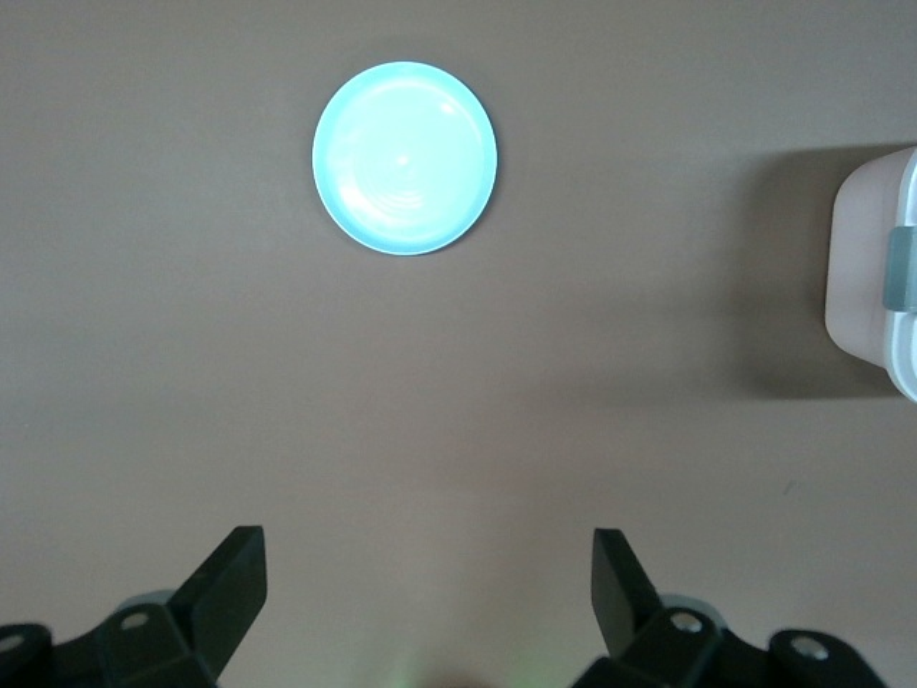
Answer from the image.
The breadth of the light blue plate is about 19 cm.
